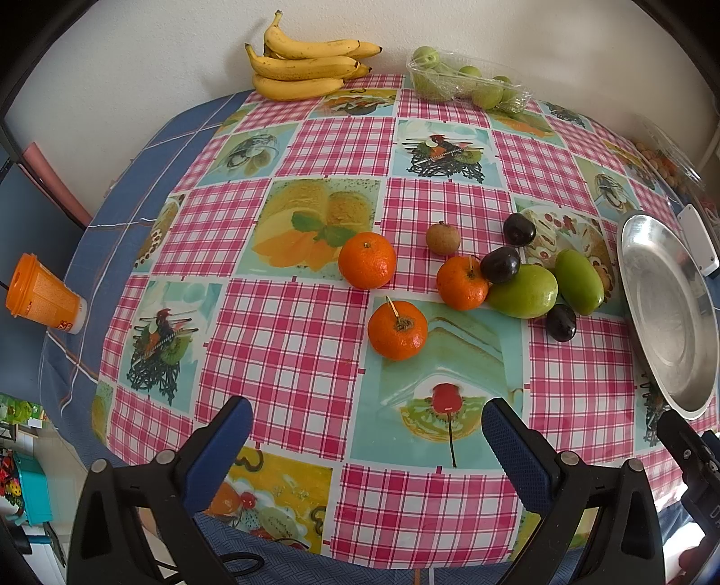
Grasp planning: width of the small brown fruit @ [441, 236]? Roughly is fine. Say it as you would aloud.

Three centimetres

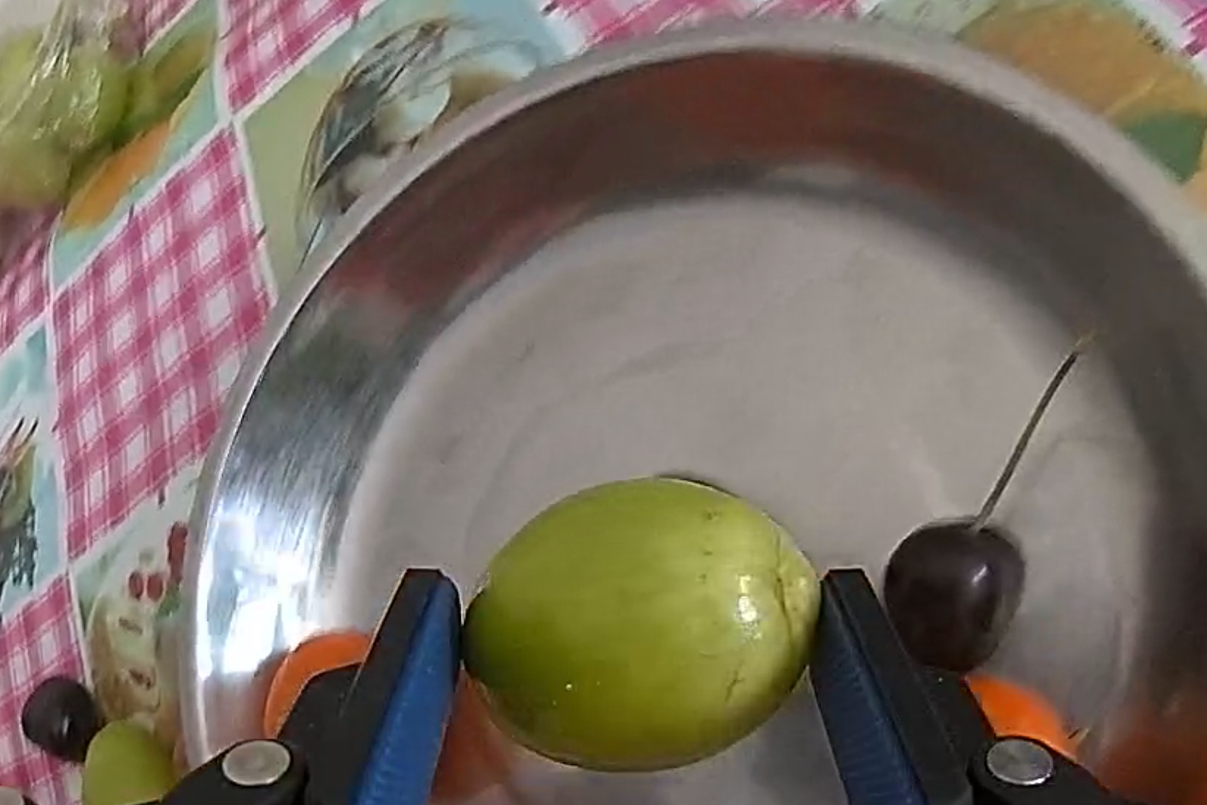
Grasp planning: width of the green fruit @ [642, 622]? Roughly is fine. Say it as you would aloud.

Four centimetres

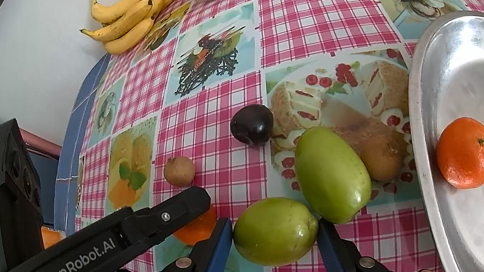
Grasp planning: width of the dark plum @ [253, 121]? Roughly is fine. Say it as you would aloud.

Three centimetres

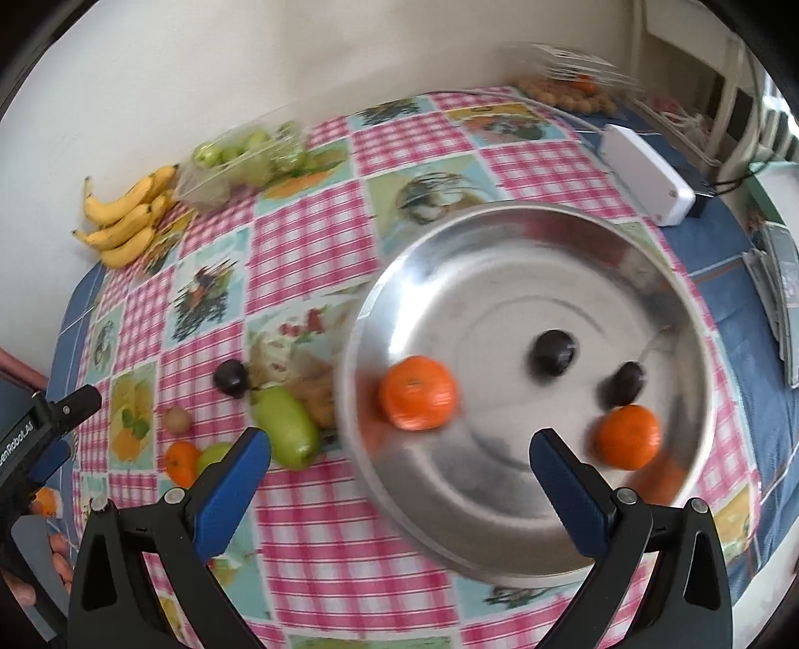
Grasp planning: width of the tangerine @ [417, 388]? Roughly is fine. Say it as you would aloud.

Four centimetres

